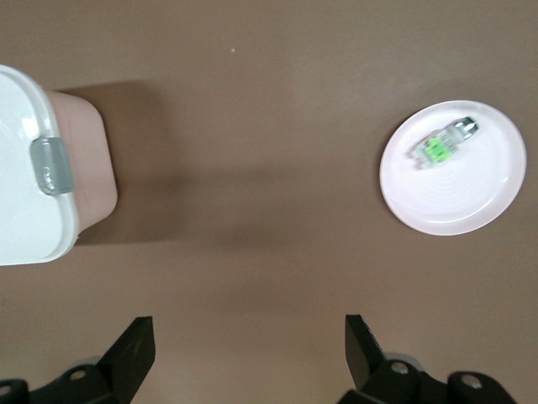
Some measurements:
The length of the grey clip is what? 6.6 centimeters.
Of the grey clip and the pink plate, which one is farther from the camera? The pink plate.
